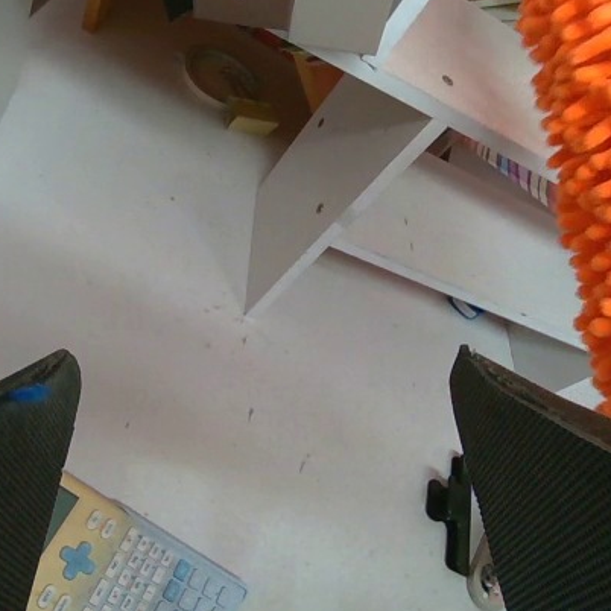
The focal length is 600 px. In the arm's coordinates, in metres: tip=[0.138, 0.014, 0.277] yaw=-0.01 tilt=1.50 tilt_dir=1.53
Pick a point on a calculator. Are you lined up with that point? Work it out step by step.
Calculator: at (120, 588)
Where the gripper would land if lowered straight down: (49, 561)
Offset right in the image ~ 0.040 m
Offset up in the image ~ -0.014 m
Image right, in the arm's axes = (cos(yaw), sin(yaw)) = (cos(-0.01), sin(-0.01)) = (1.000, -0.010)
Image up, in the arm's axes = (-sin(yaw), cos(yaw)) = (0.010, 1.000)
Move = offset right * image right + offset up * image up = 0.040 * (1.000, -0.010) + (-0.014) * (0.010, 1.000) = (0.040, -0.014) m
Target = tip + move = (0.138, 0.014) + (0.040, -0.014) = (0.178, 0.000) m
Length of the move = sqrt(0.040**2 + (-0.014)**2) = 0.042 m
Lined up (within 0.02 m)? 0.042 >= 0.02, so no
